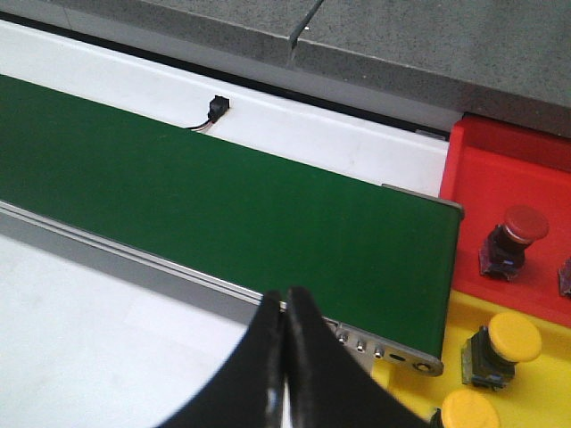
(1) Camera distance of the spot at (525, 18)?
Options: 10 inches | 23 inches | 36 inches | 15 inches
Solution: 23 inches
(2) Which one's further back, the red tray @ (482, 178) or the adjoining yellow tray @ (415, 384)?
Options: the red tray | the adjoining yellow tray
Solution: the red tray
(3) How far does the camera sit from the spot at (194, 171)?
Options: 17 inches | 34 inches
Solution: 17 inches
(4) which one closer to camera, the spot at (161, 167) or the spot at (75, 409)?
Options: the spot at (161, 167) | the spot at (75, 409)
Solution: the spot at (75, 409)
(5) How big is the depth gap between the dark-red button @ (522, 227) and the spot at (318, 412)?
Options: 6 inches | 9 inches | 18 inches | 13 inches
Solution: 13 inches
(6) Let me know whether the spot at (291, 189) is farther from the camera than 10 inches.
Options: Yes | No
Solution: Yes
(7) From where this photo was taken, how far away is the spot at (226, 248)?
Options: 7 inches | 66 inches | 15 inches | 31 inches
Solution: 15 inches
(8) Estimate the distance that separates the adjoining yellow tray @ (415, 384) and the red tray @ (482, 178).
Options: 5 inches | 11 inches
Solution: 11 inches
